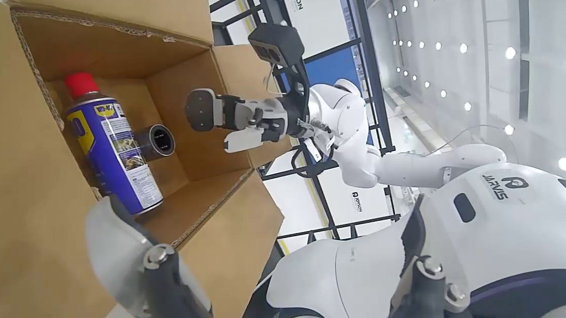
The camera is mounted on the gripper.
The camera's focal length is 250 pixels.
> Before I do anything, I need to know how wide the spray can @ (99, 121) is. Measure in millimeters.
63
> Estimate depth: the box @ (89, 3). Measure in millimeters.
200
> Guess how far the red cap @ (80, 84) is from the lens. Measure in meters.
0.291
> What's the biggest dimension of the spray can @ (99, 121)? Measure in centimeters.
19.4
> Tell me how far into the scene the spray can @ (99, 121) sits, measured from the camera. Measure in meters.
0.292
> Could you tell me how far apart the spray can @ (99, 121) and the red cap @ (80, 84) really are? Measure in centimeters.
5.6
